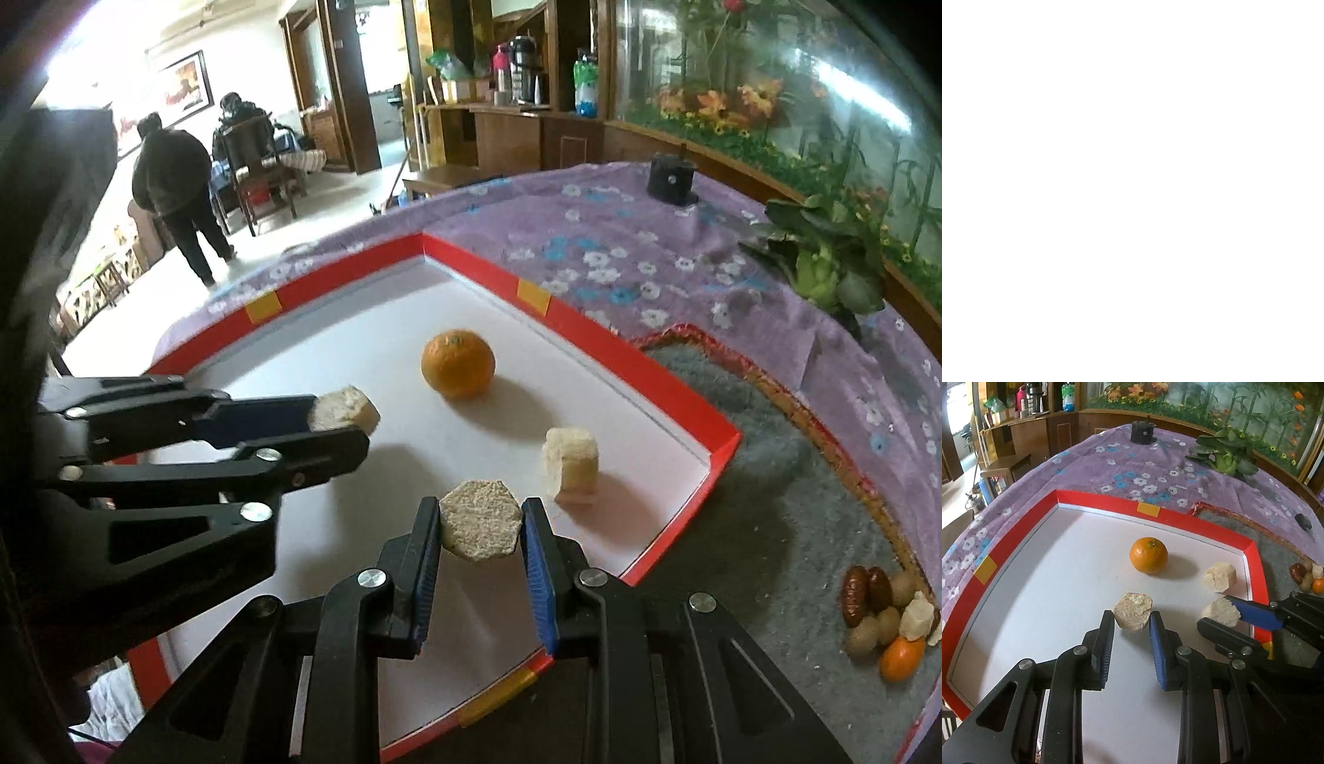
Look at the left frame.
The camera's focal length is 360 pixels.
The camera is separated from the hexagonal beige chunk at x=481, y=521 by 4 in.
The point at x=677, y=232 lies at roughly 12 in from the camera.
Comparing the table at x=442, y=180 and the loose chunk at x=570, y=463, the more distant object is the table.
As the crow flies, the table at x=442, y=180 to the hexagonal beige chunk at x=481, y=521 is 57 in.
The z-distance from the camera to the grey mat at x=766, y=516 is 5 in.
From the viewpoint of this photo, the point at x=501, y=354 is 8 in away.
